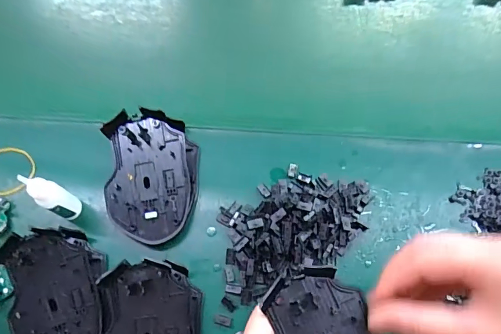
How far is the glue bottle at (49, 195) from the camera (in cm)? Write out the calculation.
Opposite edges: (17, 179), (82, 211)
Physical size ~ 6.1 cm
Size in the image = sqrt((82 - 17)**2 + (211 - 179)**2) = 72 px
Focal length ~ 390 px
Distance = focal length * physical size / size in the image = 390 * 6.1 / 72 = 33.0 cm
